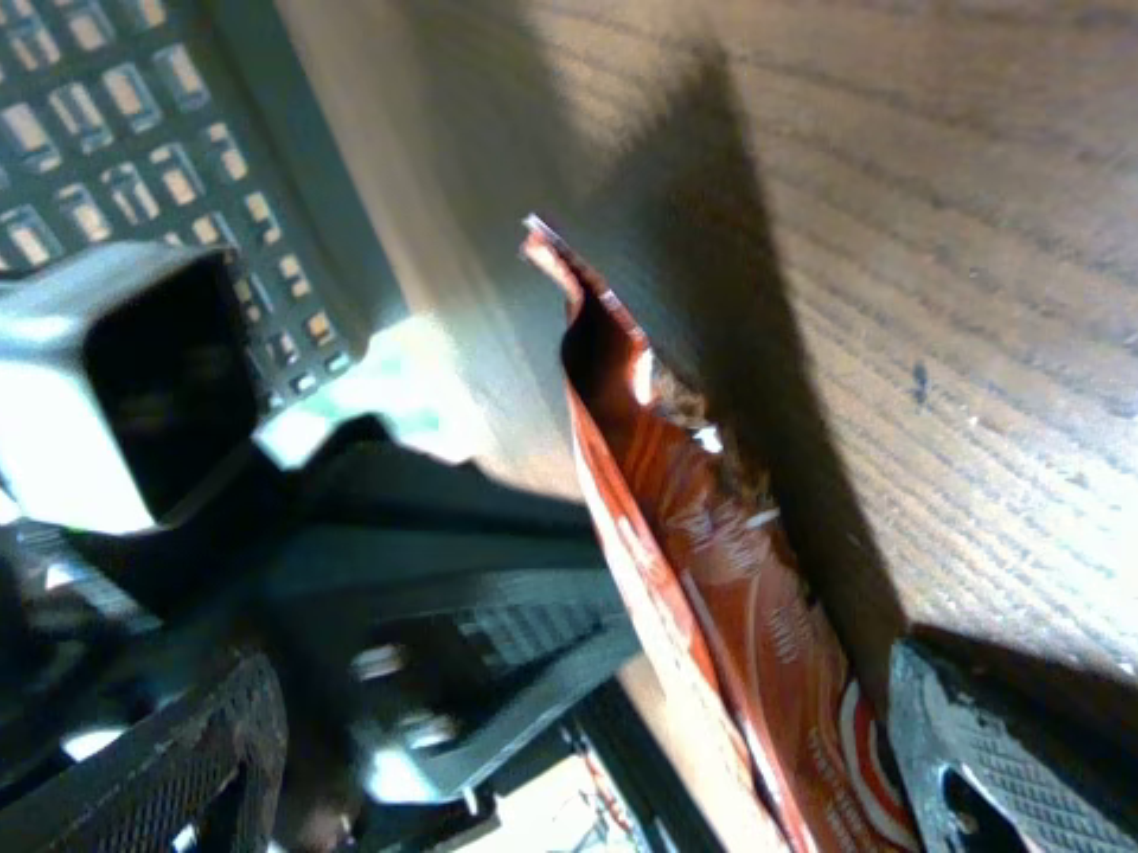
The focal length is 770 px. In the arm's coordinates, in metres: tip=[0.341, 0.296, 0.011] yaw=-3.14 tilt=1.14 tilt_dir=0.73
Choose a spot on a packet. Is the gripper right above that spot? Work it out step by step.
Packet: at (736, 631)
Where the gripper would land: (742, 603)
Error right in the picture ≈ 0.002 m
Error up in the picture ≈ 0.003 m
Picture right, in the arm's axes = (cos(yaw), sin(yaw)) = (cos(-3.14), sin(-3.14)) = (-1.000, -0.002)
Picture up, in the arm's axes = (-sin(yaw), cos(yaw)) = (0.002, -1.000)
Move = error right · picture right + error up · picture up = 0.002 · (-1.000, -0.002) + 0.003 · (0.002, -1.000) = (-0.002, -0.003) m
New position = tip + move = (0.341, 0.296) + (-0.002, -0.003) = (0.339, 0.293) m
Distance to move = √((-0.002)² + (-0.003)²) = 0.004 m
Lined up (within 0.02 m)? 0.004 < 0.02, so yes
